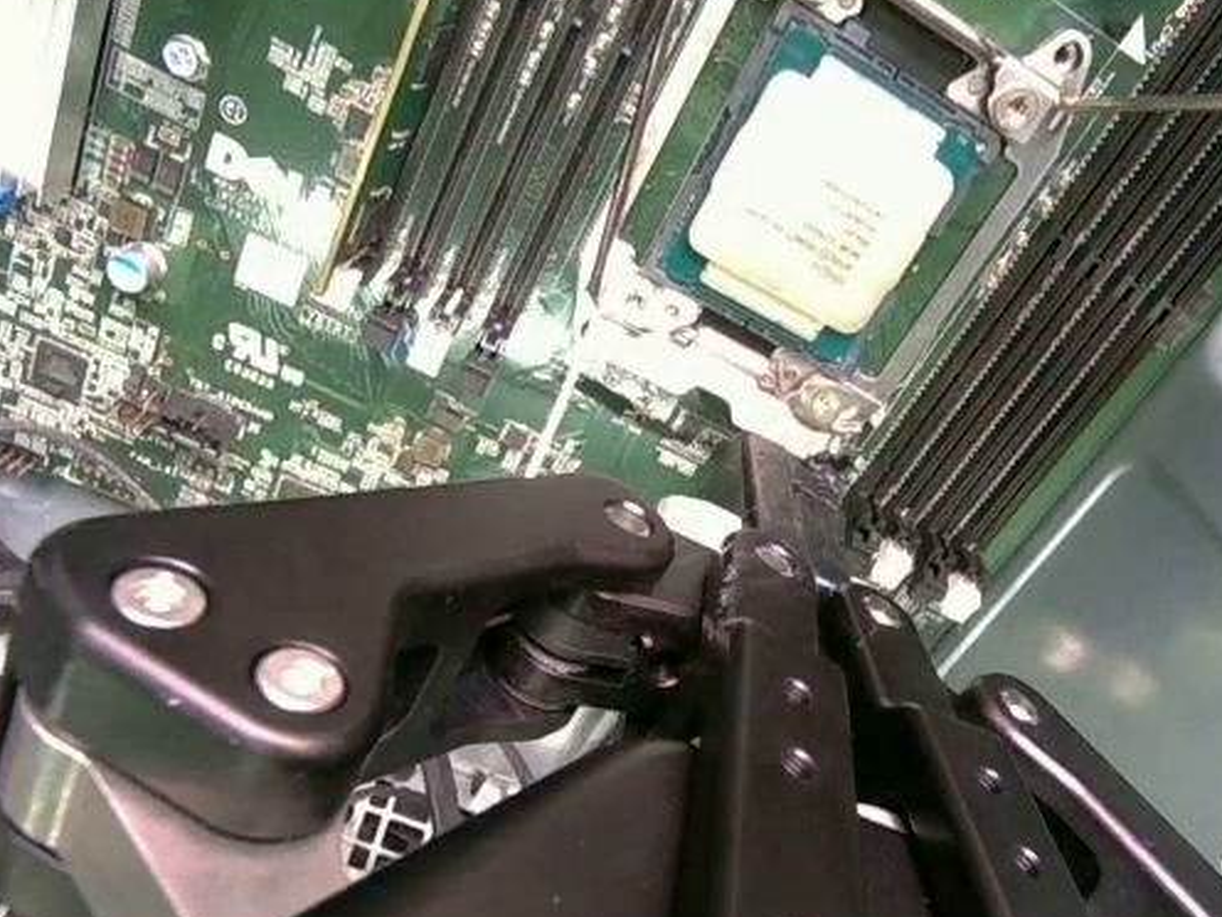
Question: i need the depth for the thin locking lever
Report lengths in mm. Just the number.
Answer: 146

Question: Is the width of the cpu above 91 mm?
Answer: no

Question: how far apart the cpu at (814, 200) and the thin locking lever at (1220, 102)
Report lengths in mm. Just the number.
Answer: 73

